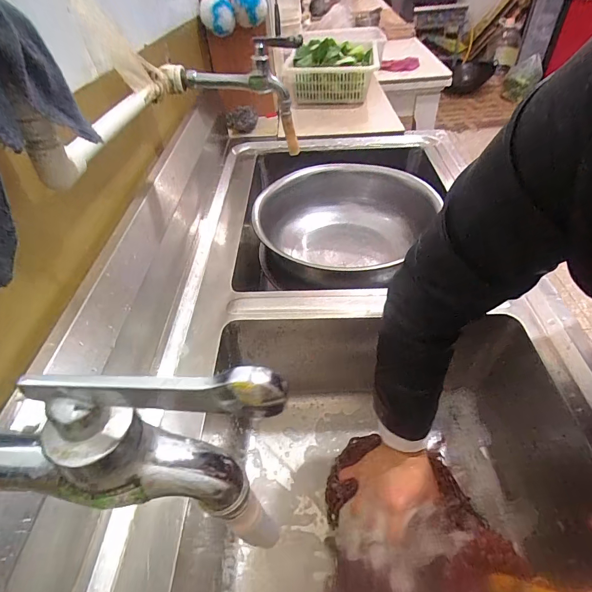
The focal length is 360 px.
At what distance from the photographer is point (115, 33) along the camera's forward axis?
45.6 centimetres

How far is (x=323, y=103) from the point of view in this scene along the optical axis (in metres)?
1.074

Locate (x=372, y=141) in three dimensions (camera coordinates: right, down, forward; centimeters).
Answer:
(19.0, -38.6, 89.8)

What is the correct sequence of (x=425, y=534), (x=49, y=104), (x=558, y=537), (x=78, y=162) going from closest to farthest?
(x=49, y=104) < (x=78, y=162) < (x=425, y=534) < (x=558, y=537)

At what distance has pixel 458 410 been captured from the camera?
24.43 inches

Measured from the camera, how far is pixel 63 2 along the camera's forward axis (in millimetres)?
404

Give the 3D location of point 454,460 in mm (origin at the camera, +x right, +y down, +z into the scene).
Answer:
(255, 264, 578)

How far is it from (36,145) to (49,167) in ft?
0.068

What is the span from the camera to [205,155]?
36.11 inches

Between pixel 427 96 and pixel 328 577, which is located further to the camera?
pixel 427 96

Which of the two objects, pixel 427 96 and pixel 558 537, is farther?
pixel 427 96

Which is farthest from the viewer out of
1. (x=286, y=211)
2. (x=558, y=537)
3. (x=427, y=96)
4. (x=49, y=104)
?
(x=427, y=96)

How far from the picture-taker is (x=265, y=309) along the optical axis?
517 millimetres

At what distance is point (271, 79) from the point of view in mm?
529

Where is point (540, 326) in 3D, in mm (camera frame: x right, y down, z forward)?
(323, 41, 476)

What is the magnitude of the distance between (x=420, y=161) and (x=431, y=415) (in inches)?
26.61

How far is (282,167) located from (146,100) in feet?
1.574

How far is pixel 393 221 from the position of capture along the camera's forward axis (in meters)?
0.815

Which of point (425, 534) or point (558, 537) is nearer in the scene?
point (425, 534)

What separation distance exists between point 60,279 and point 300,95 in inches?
36.52

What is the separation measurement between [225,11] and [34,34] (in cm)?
73.1

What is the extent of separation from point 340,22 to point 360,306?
4.707 feet

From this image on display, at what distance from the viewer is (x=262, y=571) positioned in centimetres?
48.4
